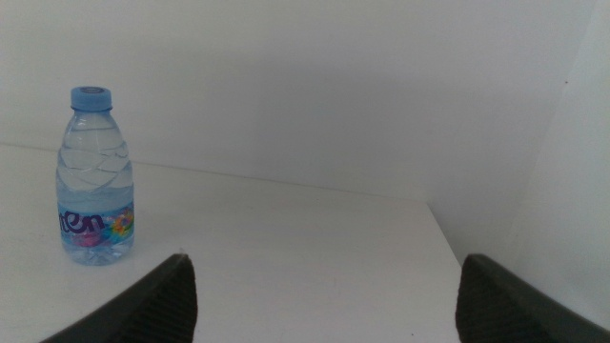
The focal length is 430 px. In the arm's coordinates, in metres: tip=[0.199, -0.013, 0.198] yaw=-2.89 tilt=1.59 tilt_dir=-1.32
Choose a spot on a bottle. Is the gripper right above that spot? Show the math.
Bottle: at (93, 181)
Going straight down, the gripper lands: below the image
Gap right in the image ≈ -0.182 m
Gap up in the image ≈ 0.253 m
Image right, in the arm's axes = (cos(yaw), sin(yaw)) = (cos(-2.89), sin(-2.89)) = (-0.969, -0.249)
Image up, in the arm's axes = (-sin(yaw), cos(yaw)) = (0.249, -0.969)
Move = gap right · image right + gap up · image up = -0.182 · (-0.969, -0.249) + 0.253 · (0.249, -0.969) = (0.239, -0.200) m
New position = tip + move = (0.199, -0.013) + (0.239, -0.200) = (0.438, -0.213) m
Distance to move = √(0.239² + (-0.200)²) = 0.312 m
Lined up (within 0.02 m)? 0.312 ≥ 0.02, so no
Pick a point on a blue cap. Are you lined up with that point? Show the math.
Blue cap: at (91, 99)
Going straight down, the gripper lands: below the image
Gap right in the image ≈ -0.186 m
Gap up in the image ≈ 0.262 m
Image right, in the arm's axes = (cos(yaw), sin(yaw)) = (cos(-2.89), sin(-2.89)) = (-0.969, -0.249)
Image up, in the arm's axes = (-sin(yaw), cos(yaw)) = (0.249, -0.969)
Move = gap right · image right + gap up · image up = -0.186 · (-0.969, -0.249) + 0.262 · (0.249, -0.969) = (0.245, -0.208) m
New position = tip + move = (0.199, -0.013) + (0.245, -0.208) = (0.444, -0.221) m
Distance to move = √(0.245² + (-0.208)²) = 0.321 m
Lined up (within 0.02 m)? 0.321 ≥ 0.02, so no
